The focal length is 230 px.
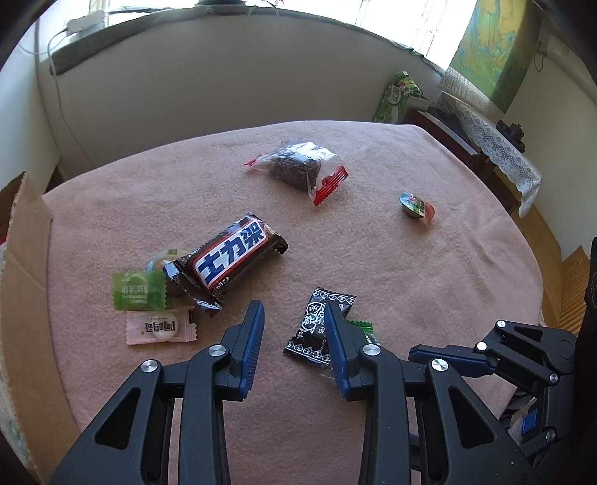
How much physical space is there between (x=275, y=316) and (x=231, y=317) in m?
0.027

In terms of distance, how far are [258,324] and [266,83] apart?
2.254 feet

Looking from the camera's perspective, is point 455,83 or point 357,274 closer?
point 357,274

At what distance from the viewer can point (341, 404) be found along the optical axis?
0.109m

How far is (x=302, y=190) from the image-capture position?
7.79 inches

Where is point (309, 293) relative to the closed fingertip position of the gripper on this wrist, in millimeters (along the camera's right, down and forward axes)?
(11, -5, 18)

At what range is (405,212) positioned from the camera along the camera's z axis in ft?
0.684

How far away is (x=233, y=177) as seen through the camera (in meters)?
0.197

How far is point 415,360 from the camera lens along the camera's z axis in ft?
0.380

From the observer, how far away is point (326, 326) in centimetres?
10.7

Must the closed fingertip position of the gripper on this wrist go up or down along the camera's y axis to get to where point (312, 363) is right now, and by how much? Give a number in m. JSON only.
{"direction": "down", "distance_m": 0.032}

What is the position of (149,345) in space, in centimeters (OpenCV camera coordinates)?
(-8.7, 5.9, 10.8)

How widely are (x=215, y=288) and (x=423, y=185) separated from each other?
0.266 m

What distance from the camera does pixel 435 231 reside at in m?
0.203

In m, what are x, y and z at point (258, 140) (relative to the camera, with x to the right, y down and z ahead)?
(-0.040, -0.120, 0.236)

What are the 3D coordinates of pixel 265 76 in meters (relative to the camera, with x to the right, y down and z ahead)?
(-0.082, -0.496, 0.526)

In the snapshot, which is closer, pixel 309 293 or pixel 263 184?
pixel 309 293

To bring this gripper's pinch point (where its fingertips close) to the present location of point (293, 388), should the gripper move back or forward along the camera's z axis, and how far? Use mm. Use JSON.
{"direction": "back", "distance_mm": 19}

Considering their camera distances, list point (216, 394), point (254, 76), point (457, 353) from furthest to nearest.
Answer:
point (254, 76) > point (457, 353) > point (216, 394)

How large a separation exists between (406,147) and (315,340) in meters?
0.316

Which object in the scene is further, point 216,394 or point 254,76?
point 254,76

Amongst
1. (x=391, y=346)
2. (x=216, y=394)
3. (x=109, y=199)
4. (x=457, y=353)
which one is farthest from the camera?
(x=109, y=199)

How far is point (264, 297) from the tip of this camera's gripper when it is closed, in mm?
22

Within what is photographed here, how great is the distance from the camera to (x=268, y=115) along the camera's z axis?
64.6cm

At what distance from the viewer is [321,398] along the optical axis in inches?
4.33

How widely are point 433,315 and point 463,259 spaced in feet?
0.284

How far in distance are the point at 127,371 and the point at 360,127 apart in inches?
15.23
